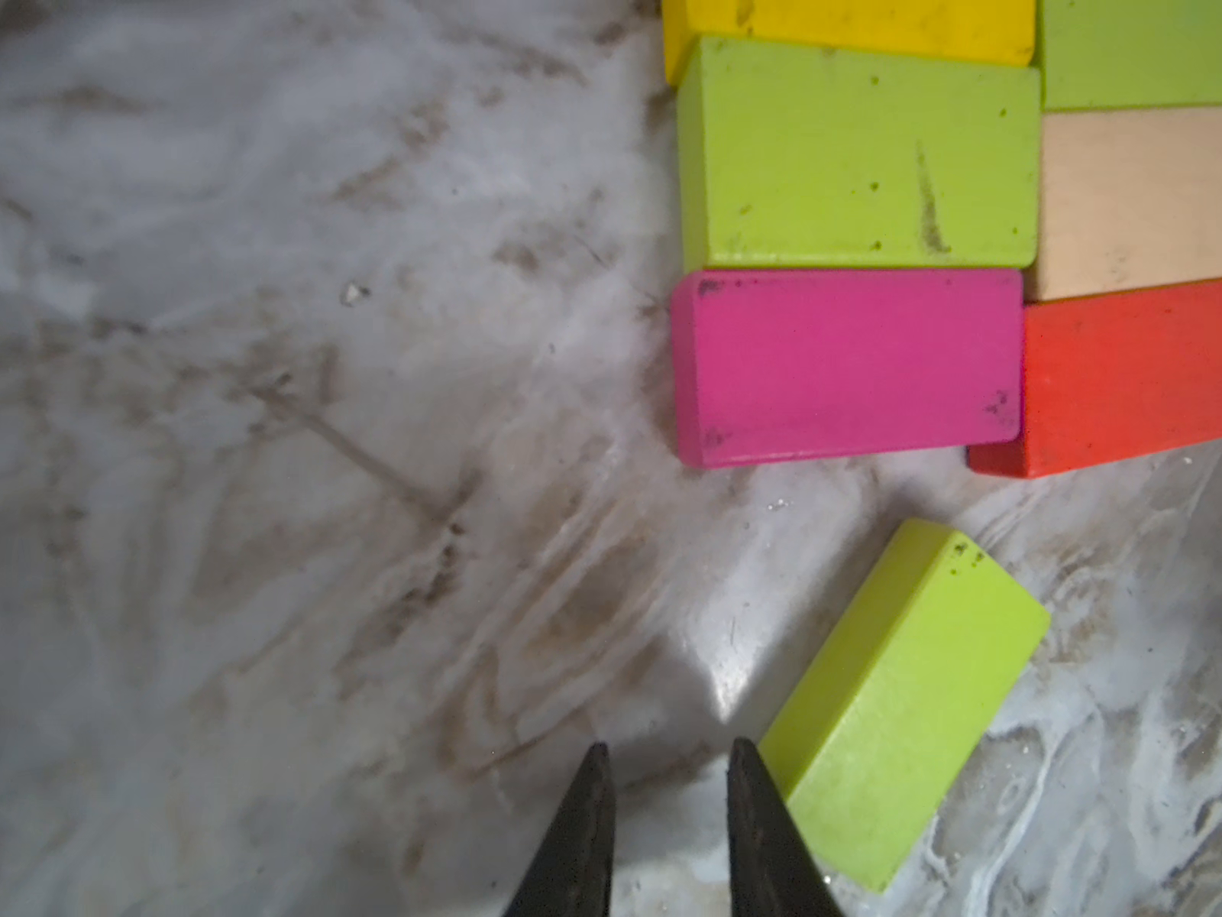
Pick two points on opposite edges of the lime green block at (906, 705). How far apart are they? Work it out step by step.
Physical span ≈ 3.2 cm
Opposite edges: (821, 650), (973, 749)
Apparent span = √((973 − 821)² + (749 − 650)²) = 181 px
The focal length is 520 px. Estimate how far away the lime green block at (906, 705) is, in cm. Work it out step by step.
Depth = focal length × physical span / apparent span = 520 × 3.2 / 181 = 9.2 cm
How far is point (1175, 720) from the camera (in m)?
0.131
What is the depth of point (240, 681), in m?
0.081
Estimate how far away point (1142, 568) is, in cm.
12.3
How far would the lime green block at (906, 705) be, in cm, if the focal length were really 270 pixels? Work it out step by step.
Depth = focal length × physical span / apparent span = 270 × 3.2 / 181 = 4.8 cm
